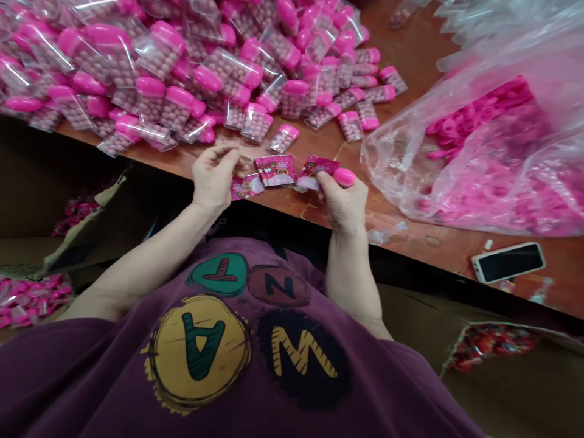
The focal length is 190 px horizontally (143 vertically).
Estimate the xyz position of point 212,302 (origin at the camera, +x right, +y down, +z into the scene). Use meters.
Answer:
(-0.080, 0.111, 0.184)

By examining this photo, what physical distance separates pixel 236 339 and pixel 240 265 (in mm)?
113

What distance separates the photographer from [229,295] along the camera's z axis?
0.679 feet

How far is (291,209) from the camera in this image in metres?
0.38

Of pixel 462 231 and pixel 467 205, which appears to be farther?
pixel 462 231

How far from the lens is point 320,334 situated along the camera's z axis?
0.687 ft

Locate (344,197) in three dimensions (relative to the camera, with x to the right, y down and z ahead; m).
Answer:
(0.079, -0.045, 0.314)

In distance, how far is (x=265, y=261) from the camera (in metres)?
0.31

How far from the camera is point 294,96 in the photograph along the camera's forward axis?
1.165ft

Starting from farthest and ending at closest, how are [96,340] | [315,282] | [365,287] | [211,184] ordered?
1. [315,282]
2. [365,287]
3. [211,184]
4. [96,340]

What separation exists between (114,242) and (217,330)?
0.54 meters

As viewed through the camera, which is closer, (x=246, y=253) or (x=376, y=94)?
(x=246, y=253)

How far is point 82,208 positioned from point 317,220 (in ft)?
2.69

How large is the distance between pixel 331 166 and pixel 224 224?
0.29m

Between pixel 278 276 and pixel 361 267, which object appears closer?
pixel 278 276

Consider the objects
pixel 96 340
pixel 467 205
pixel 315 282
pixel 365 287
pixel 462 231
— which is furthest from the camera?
pixel 462 231

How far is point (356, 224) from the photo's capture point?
31.8 centimetres

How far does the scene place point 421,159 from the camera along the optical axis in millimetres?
486

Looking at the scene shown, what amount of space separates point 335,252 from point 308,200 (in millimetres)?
142

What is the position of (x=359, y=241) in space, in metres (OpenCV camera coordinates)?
(0.102, 0.046, 0.324)

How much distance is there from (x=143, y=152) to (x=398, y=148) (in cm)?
51.1

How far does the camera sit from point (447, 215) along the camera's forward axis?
1.535 ft

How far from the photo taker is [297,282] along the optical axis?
29.8 cm
